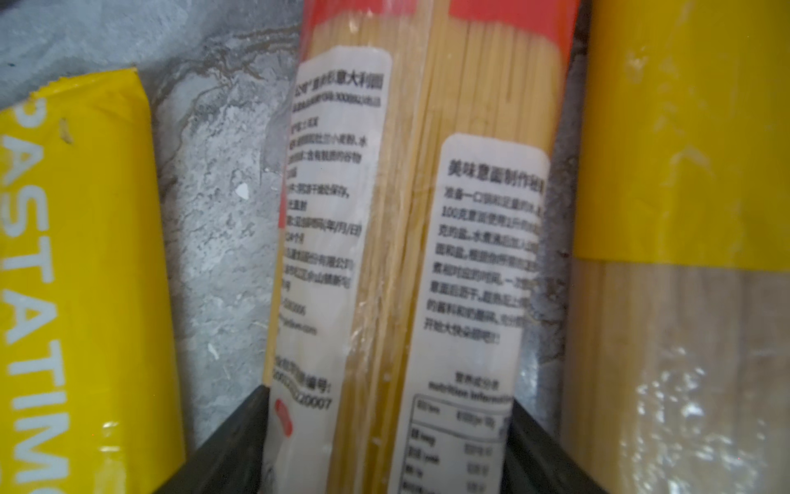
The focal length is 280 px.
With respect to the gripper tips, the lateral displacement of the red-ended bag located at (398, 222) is 0.4 centimeters to the right.
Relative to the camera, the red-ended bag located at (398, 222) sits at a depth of 6.8 centimeters.
